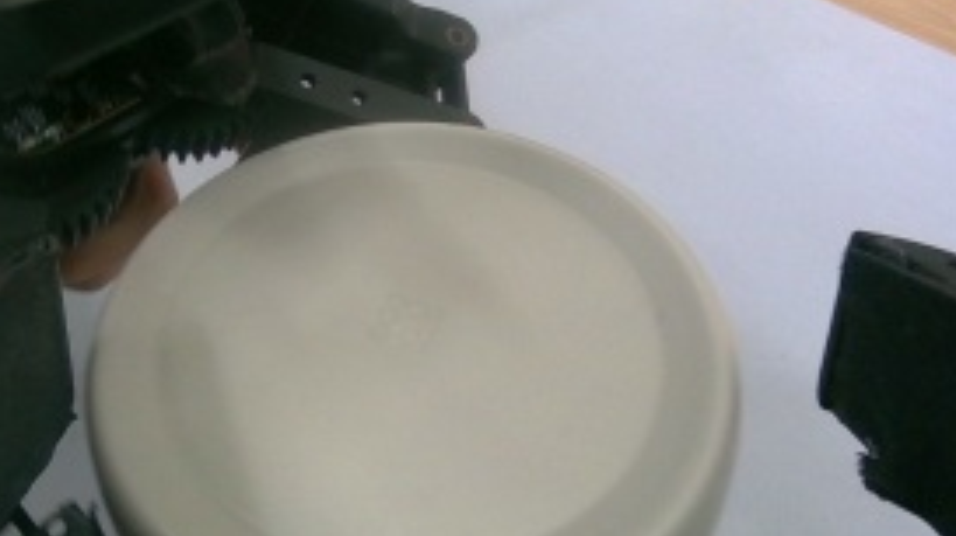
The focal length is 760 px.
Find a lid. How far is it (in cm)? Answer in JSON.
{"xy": [414, 366], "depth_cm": 7.6}
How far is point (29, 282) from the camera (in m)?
0.076
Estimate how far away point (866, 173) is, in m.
0.323
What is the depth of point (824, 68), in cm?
37.8
